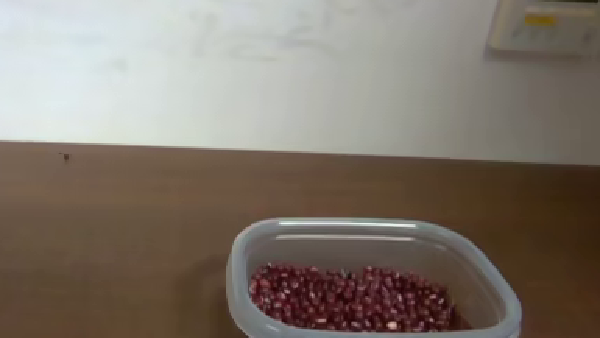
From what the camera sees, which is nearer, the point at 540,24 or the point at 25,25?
the point at 25,25

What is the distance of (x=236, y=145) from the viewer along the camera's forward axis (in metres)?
0.627

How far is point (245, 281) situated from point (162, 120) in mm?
368

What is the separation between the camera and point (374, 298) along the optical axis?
319mm

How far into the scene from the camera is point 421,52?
614 mm

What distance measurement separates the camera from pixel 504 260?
0.469m

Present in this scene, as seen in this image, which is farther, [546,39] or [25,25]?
[546,39]

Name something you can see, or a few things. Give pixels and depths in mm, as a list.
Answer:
- beans [352, 299]: 315 mm

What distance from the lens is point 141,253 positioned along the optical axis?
0.409 meters

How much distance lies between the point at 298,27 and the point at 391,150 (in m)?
0.197

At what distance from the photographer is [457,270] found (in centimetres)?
33.8

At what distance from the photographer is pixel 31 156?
0.549m

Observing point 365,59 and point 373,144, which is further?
point 373,144

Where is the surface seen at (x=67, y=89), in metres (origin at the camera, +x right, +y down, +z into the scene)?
(-0.268, -0.092, 0.566)

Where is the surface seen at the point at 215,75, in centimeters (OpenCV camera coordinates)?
(-9.9, -10.7, 58.8)

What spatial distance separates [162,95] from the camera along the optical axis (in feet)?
1.927

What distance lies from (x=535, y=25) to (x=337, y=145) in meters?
0.257

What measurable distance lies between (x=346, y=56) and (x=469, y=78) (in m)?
0.154
